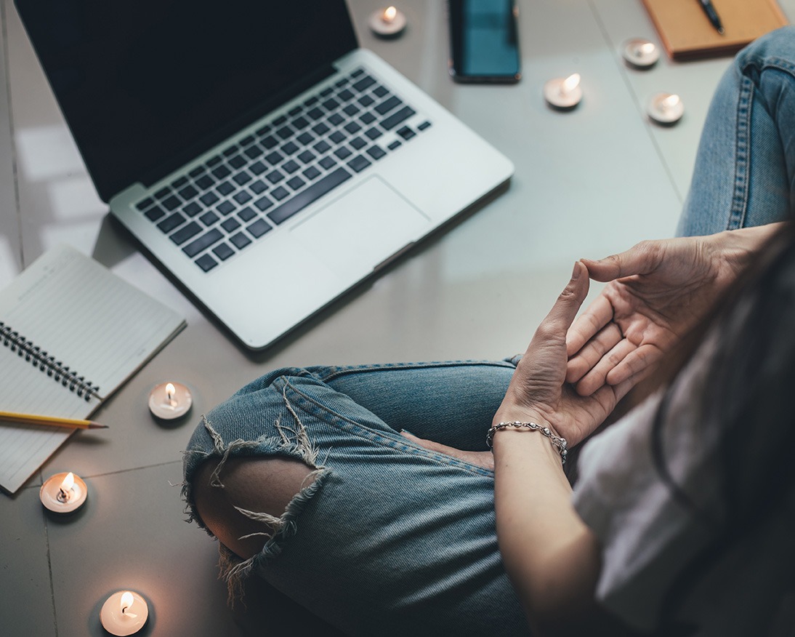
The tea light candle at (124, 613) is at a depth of 950 millimetres.
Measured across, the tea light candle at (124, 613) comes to 39 millimetres.
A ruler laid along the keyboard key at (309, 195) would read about 87 millimetres.
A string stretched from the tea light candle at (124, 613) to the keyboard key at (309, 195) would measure 418 millimetres.
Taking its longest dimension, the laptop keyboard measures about 260 millimetres.
